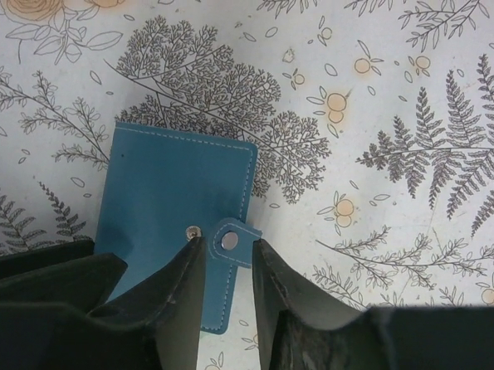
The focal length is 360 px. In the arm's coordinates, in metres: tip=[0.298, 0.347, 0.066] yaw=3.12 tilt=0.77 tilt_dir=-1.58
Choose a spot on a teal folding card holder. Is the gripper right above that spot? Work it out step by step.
Teal folding card holder: pixel (178, 184)
Going straight down, the gripper lands at: (229, 233)
Gap right in the picture ~ -0.026 m
Gap up in the picture ~ 0.024 m
Picture right, in the arm's axes = (cos(yaw), sin(yaw)) = (cos(3.12), sin(3.12)) = (-1.000, 0.022)
Picture up, in the arm's axes = (-sin(yaw), cos(yaw)) = (-0.022, -1.000)
Move = gap right * picture right + gap up * picture up = -0.026 * (-1.000, 0.022) + 0.024 * (-0.022, -1.000) = (0.025, -0.025) m
New position = tip + move = (0.298, 0.347) + (0.025, -0.025) = (0.323, 0.322) m
Length of the move = sqrt(0.025**2 + (-0.025)**2) = 0.035 m
Lined up (within 0.02 m)? 0.035 >= 0.02, so no
